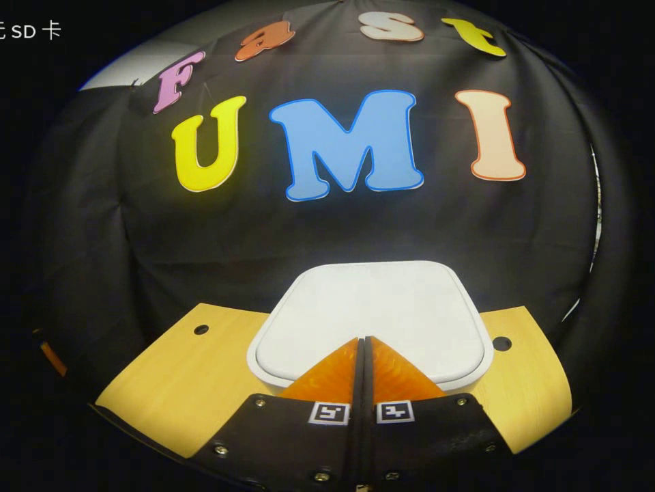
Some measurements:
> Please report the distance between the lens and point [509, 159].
About 0.363 m from the camera.
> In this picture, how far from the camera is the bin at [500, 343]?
Depth: 0.340 m.
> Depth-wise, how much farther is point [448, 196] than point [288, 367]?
0.309 m more distance.
